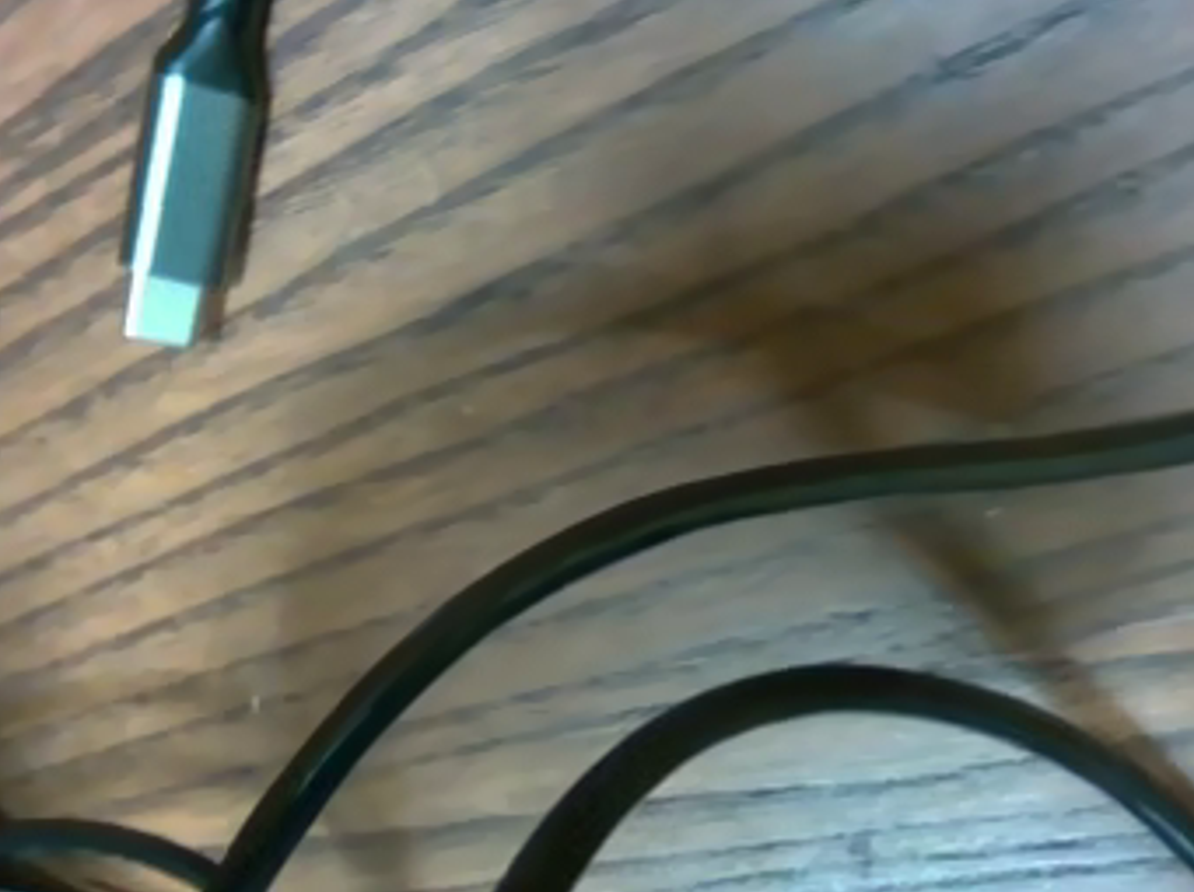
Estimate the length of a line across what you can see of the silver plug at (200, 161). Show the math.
Physical size ≈ 1.3 cm
Opposite edges: (137, 151), (258, 171)
Apparent size = √((258 - 137)² + (171 - 151)²) = 123 px
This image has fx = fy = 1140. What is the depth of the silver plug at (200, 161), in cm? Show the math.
Distance = focal length · physical size / apparent size = 1140 · 1.3 / 123 = 12.0 cm
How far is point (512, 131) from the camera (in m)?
0.12
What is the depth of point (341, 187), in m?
0.12
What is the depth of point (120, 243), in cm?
13.2
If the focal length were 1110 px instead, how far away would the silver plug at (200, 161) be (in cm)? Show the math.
Distance = focal length · physical size / apparent size = 1110 · 1.3 / 123 = 11.7 cm
